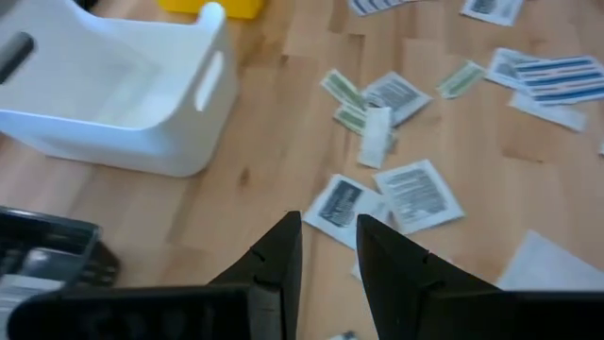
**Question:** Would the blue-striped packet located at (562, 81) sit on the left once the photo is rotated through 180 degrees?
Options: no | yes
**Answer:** yes

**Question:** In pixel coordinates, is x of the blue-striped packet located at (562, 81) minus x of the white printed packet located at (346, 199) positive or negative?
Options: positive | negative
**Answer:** positive

